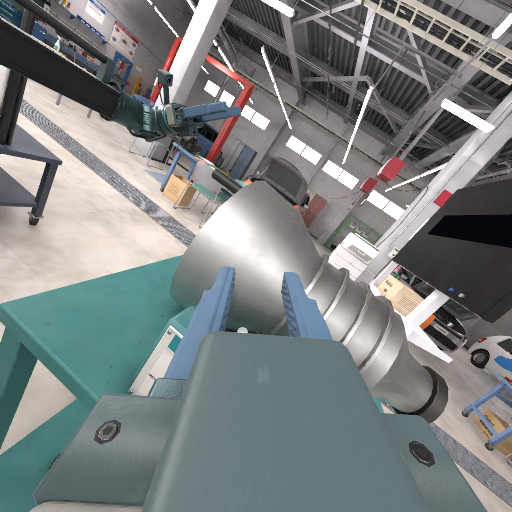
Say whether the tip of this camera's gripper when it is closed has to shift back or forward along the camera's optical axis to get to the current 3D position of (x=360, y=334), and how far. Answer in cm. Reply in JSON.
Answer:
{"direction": "forward", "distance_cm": 23.0}

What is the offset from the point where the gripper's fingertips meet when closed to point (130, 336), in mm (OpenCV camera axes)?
(-228, 127, 243)

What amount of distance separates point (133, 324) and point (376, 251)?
3591mm

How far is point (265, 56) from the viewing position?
5.403 metres

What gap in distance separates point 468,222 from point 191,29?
19.028 ft

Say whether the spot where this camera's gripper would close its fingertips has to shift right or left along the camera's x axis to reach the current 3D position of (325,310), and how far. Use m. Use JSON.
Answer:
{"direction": "right", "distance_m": 0.121}

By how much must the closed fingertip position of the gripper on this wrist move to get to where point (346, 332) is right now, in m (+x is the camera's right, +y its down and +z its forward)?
(0.156, 0.116, 0.230)

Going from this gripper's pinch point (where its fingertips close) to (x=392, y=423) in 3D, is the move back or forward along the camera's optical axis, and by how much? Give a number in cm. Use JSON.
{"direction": "back", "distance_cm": 11.3}

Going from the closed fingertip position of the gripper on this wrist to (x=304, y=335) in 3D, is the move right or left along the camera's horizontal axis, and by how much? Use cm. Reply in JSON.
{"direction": "right", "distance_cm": 1.9}

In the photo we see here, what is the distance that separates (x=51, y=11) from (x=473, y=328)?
19591 millimetres

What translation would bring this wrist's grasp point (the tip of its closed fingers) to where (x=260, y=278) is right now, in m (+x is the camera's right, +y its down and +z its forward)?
(0.006, 0.021, 0.217)

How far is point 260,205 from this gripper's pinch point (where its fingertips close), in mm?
262

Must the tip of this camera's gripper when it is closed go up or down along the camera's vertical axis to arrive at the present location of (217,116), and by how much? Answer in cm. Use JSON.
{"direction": "up", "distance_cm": 33.9}

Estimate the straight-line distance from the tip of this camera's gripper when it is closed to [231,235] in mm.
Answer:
221

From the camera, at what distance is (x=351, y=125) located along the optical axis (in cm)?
1038.4

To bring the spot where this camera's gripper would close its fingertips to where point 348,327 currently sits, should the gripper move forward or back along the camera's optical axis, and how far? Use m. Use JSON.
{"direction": "forward", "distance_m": 0.233}

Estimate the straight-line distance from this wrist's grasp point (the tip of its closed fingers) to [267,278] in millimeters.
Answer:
222

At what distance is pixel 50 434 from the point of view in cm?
66.3

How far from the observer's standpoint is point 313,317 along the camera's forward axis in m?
0.112

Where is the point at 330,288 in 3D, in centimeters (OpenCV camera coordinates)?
(13.8, 6.0, 42.3)
